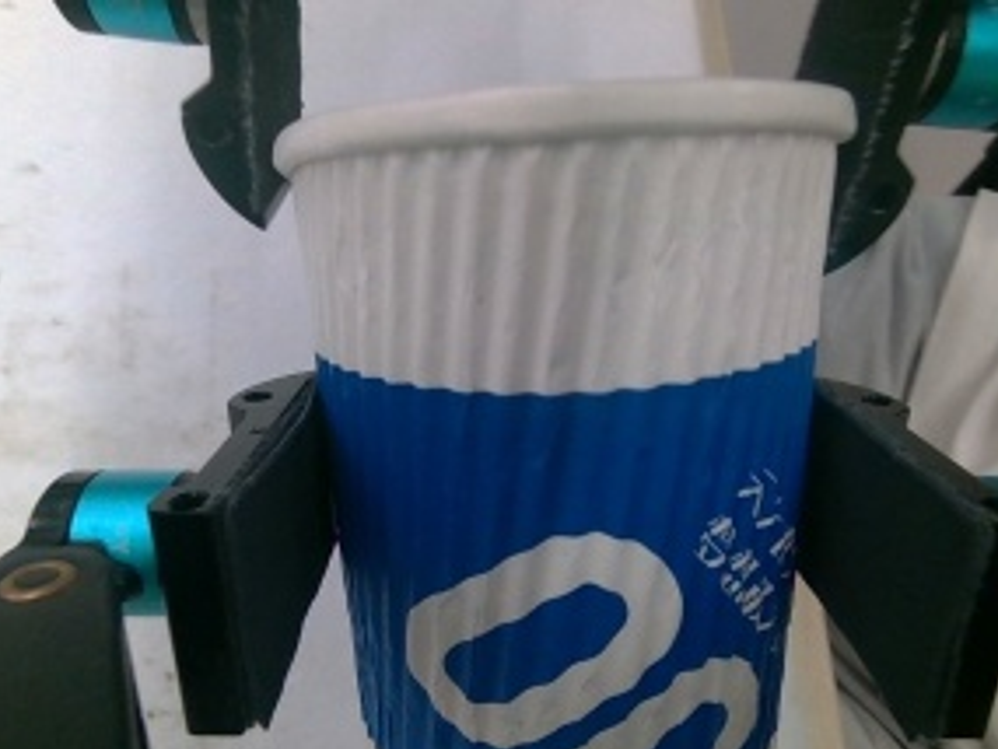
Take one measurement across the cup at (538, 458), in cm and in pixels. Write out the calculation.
Real size ~ 5.1 cm
Edge pixels: (334, 458), (803, 458)
Size in pixels = 803 - 334 = 469 px
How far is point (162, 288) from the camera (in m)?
0.20
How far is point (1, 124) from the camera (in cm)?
20.7
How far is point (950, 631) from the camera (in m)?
0.07
